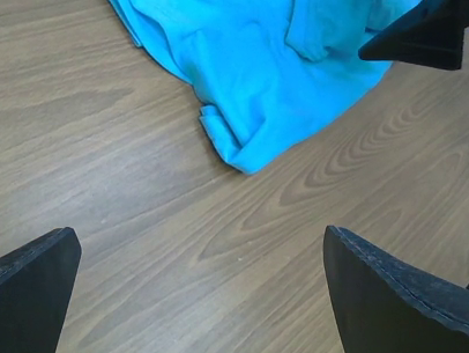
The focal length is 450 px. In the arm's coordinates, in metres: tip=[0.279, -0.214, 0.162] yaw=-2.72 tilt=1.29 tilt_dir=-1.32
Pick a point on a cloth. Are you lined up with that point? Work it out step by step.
Cloth: at (250, 6)
Where the gripper would land if lowered vertically: (82, 291)
Error right in the picture ≈ 0.116 m
Error up in the picture ≈ 0.252 m
Picture right, in the arm's axes = (cos(yaw), sin(yaw)) = (cos(-2.72), sin(-2.72)) = (-0.912, -0.409)
Picture up, in the arm's axes = (-sin(yaw), cos(yaw)) = (0.409, -0.912)
Move = error right · picture right + error up · picture up = 0.116 · (-0.912, -0.409) + 0.252 · (0.409, -0.912) = (-0.003, -0.277) m
Goal = tip + move = (0.279, -0.214) + (-0.003, -0.277) = (0.276, -0.491) m
Distance to move = √((-0.003)² + (-0.277)²) = 0.277 m
Lined up (within 0.02 m)? 0.277 ≥ 0.02, so no
